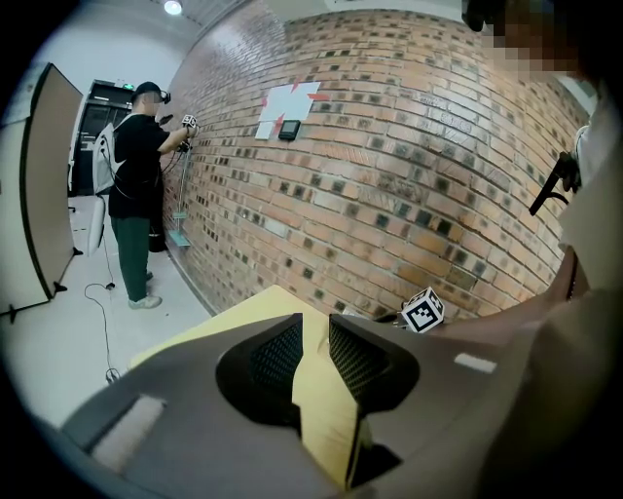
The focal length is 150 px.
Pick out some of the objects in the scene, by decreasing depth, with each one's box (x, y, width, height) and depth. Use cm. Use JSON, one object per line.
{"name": "white paper sheet", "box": [255, 121, 20, 19], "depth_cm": 59.3}
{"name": "white fiducial marker cube", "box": [401, 287, 44, 46], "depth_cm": 24.9}

